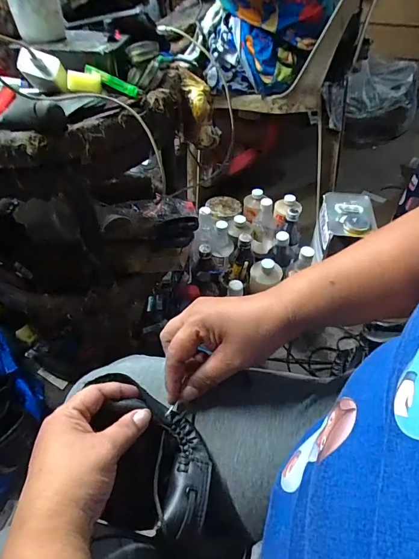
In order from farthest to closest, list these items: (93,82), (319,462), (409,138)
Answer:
(409,138), (93,82), (319,462)

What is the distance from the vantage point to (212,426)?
0.317m

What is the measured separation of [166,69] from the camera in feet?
1.783

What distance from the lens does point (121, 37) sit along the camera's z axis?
0.525m

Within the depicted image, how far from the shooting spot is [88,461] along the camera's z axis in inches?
9.61

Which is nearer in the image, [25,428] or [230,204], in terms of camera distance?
[25,428]

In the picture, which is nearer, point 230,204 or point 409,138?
point 230,204

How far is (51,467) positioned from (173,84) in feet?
1.601

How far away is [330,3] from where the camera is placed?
2.556 feet

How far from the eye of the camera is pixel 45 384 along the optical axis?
818 millimetres

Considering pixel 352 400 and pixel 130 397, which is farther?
pixel 130 397

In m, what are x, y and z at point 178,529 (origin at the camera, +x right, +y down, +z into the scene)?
(-0.022, 0.178, 0.265)

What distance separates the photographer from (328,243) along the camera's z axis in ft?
2.734

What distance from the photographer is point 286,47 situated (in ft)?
2.656

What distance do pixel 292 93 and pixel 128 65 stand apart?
1.668 ft

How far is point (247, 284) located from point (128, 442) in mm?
596

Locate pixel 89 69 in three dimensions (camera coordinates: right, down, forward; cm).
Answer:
(-16.0, -27.9, 49.4)

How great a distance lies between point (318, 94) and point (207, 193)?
1.514 ft

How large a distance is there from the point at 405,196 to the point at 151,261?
73.9 cm

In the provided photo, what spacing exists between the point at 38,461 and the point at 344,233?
0.729m

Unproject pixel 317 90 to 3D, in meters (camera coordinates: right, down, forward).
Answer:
(0.261, -0.456, 0.897)

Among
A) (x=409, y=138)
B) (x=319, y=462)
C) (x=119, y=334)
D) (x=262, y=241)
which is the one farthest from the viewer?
(x=409, y=138)

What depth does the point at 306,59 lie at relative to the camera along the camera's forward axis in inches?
32.46
